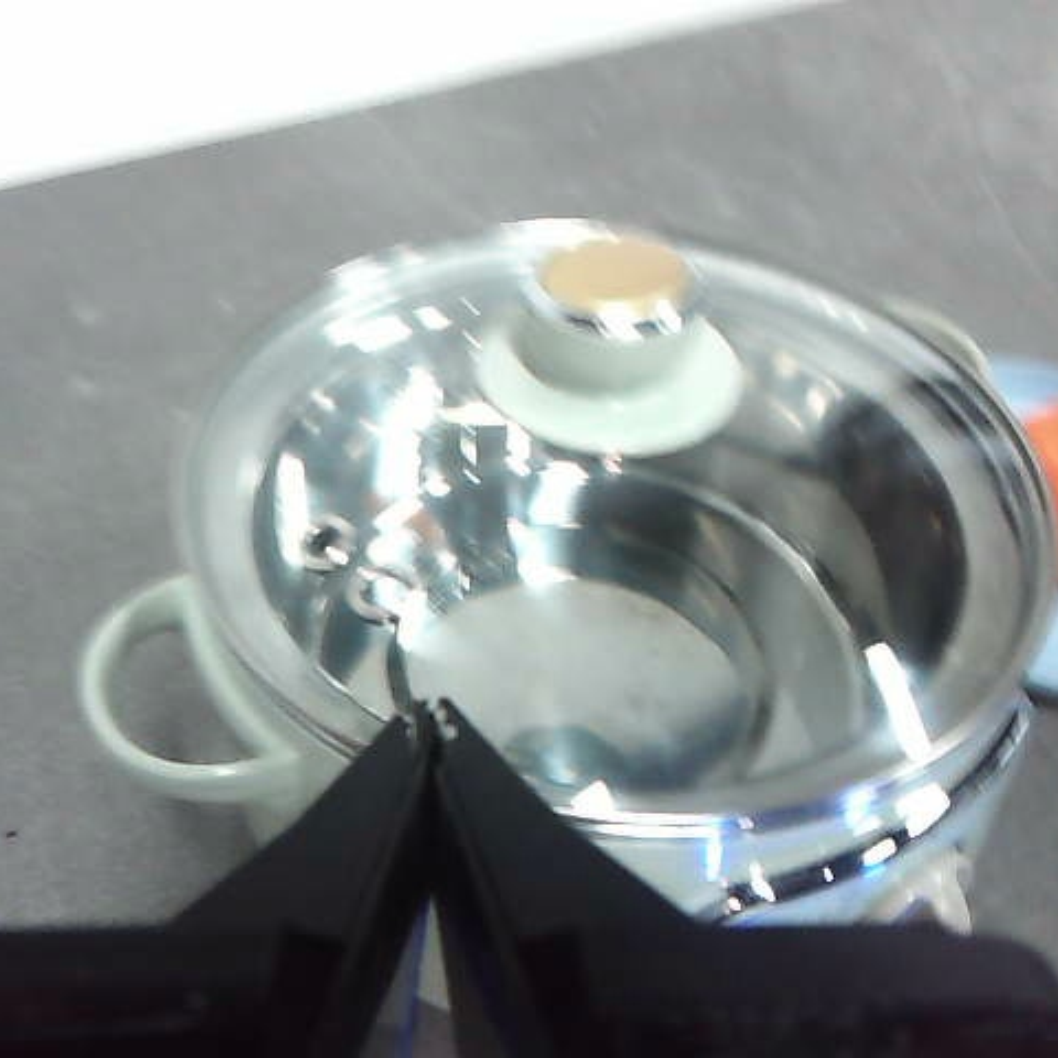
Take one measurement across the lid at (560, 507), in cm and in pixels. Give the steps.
Real span ≈ 23.1 cm
Edges: (215, 406), (1033, 646)
Apparent span = √((1033 - 215)² + (646 - 406)²) = 852 px
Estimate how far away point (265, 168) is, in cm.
71.2
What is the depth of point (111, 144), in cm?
74.1
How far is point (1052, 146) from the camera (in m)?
0.689
